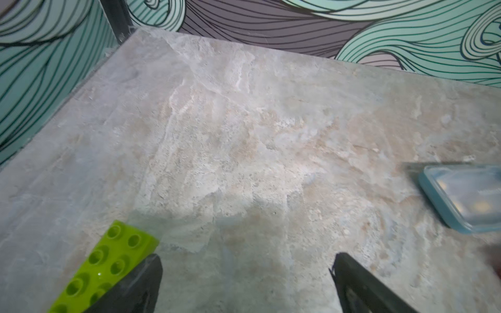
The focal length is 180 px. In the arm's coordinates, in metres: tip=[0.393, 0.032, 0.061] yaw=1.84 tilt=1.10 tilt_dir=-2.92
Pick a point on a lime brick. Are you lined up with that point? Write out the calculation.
Lime brick: at (108, 265)
Where the gripper would land, going straight down: (241, 269)
Offset right in the image ~ -0.093 m
Offset up in the image ~ 0.000 m
Image right, in the arm's axes = (cos(yaw), sin(yaw)) = (cos(1.84), sin(1.84)) = (-0.266, 0.964)
Image up, in the arm's axes = (-sin(yaw), cos(yaw)) = (-0.964, -0.266)
Move = offset right * image right + offset up * image up = -0.093 * (-0.266, 0.964) + 0.000 * (-0.964, -0.266) = (0.025, -0.090) m
New position = tip + move = (0.393, 0.032) + (0.025, -0.090) = (0.418, -0.058) m
Distance to move = sqrt(0.025**2 + (-0.090)**2) = 0.093 m
Lined up (within 0.02 m)? 0.093 >= 0.02, so no
